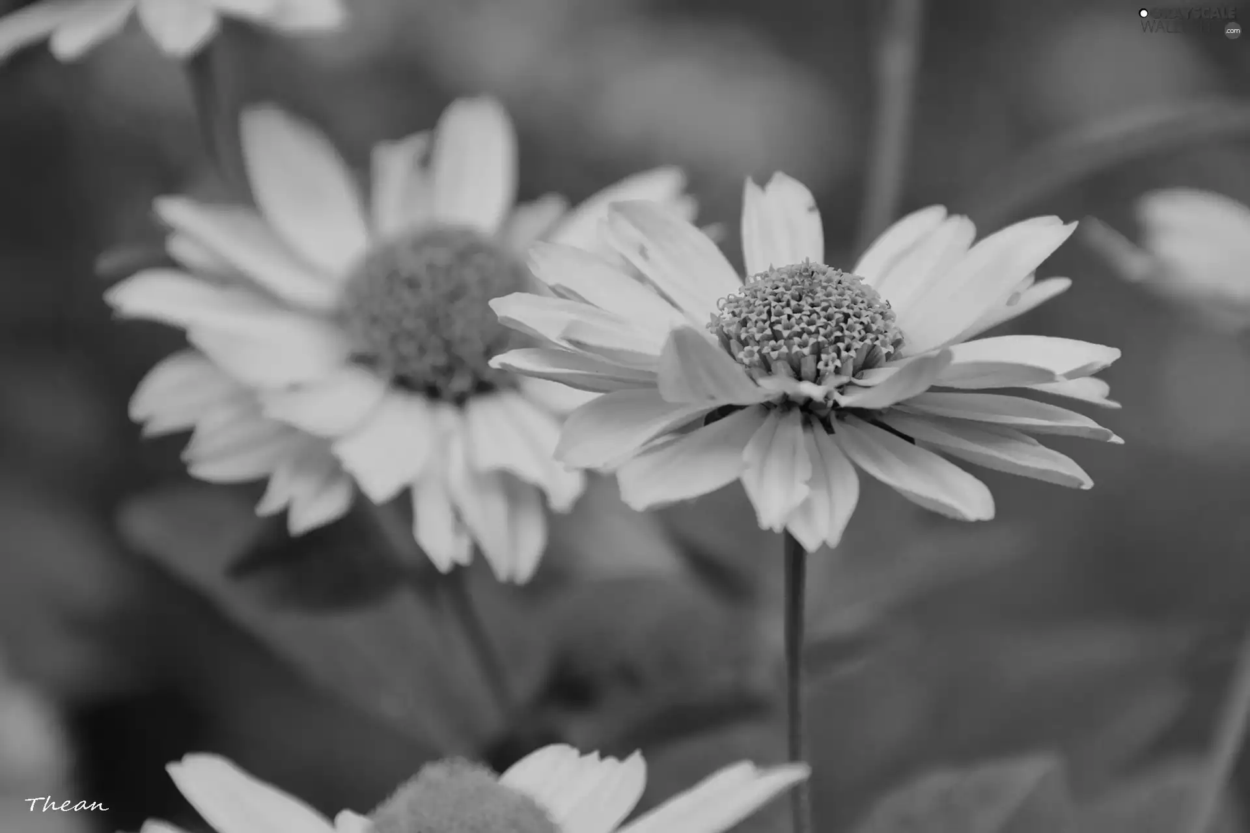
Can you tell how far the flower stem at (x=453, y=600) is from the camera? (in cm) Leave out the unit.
28.5
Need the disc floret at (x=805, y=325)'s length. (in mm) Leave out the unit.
20
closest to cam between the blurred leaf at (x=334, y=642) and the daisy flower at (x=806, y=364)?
daisy flower
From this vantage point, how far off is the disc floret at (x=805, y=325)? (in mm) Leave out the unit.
216
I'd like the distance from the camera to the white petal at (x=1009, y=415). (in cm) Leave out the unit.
20.6
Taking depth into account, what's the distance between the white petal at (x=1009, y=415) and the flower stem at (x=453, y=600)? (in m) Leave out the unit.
0.103
